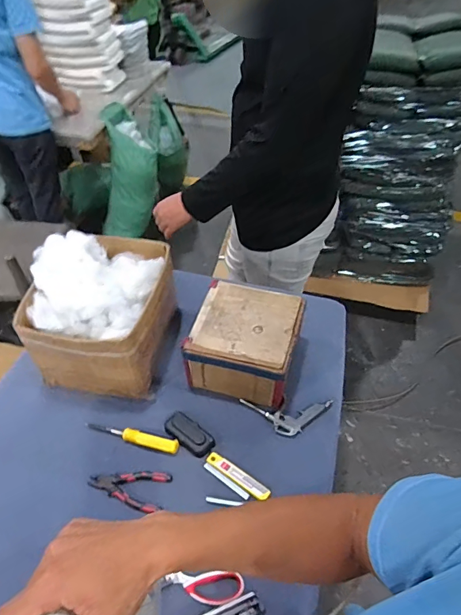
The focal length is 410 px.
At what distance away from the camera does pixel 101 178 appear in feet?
8.982

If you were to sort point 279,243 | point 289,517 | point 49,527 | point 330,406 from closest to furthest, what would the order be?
1. point 289,517
2. point 49,527
3. point 330,406
4. point 279,243

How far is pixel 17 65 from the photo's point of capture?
171.3 cm

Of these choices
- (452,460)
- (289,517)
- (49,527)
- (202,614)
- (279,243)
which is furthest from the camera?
(452,460)

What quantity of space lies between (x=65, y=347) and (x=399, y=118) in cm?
170.8

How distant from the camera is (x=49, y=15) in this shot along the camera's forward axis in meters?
2.096

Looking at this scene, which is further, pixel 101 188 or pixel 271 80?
pixel 101 188

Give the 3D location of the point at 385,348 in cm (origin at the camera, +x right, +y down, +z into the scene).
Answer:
(73.5, 20.4, 197.2)

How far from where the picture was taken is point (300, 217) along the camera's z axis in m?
1.156

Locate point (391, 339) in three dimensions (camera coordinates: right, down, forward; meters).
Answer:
(0.772, 0.163, 2.005)

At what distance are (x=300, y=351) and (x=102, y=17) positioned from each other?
6.495ft

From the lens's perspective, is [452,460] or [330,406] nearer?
[330,406]

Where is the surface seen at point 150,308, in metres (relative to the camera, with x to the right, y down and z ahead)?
(-0.166, 0.004, 0.853)

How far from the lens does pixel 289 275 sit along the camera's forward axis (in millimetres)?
1233

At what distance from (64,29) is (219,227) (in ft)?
3.927

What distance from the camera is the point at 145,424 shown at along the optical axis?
2.703ft

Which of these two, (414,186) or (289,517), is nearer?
(289,517)

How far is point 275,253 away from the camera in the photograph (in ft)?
3.992

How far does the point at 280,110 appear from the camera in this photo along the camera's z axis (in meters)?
0.937

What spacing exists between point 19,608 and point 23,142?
2.044 m

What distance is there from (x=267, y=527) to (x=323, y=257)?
2036 millimetres

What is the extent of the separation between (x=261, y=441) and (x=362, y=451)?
0.962 metres

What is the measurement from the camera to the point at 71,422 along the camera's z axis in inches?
32.80
